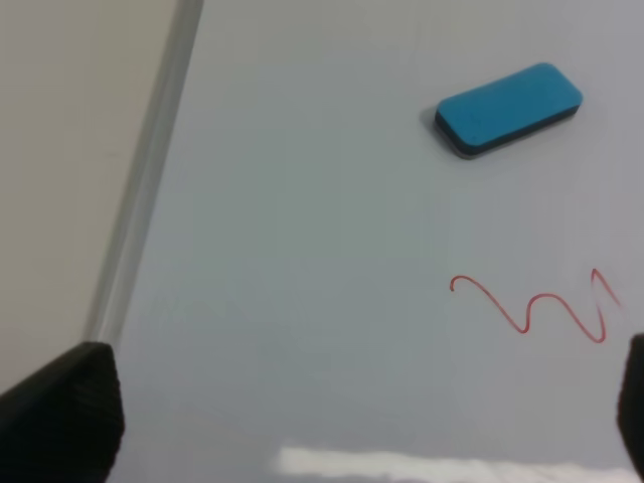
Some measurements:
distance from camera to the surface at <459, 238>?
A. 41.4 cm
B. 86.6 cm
A
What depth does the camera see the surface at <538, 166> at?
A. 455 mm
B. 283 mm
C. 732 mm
A
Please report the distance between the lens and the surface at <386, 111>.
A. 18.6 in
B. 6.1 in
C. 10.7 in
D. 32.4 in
A
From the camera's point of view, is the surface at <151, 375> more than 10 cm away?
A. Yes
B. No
A
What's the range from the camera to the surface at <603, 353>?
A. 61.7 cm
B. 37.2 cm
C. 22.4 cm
B
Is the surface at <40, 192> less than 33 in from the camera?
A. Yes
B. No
A
